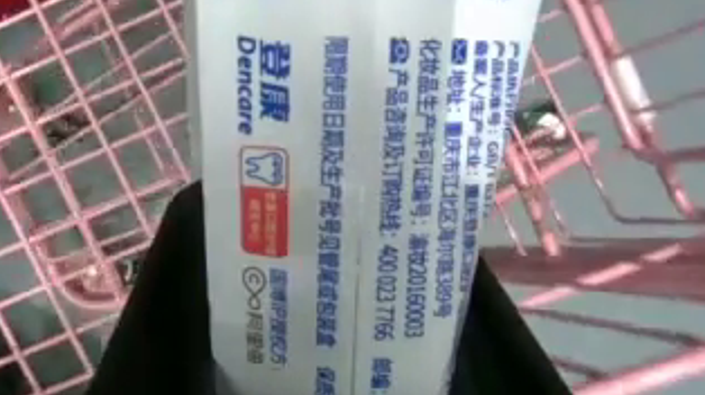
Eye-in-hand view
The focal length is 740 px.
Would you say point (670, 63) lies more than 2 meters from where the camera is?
No

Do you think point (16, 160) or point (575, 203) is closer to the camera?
Point (16, 160)

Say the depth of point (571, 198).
0.972 meters

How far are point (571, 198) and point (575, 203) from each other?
0.008 meters

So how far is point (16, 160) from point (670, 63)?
0.804 meters

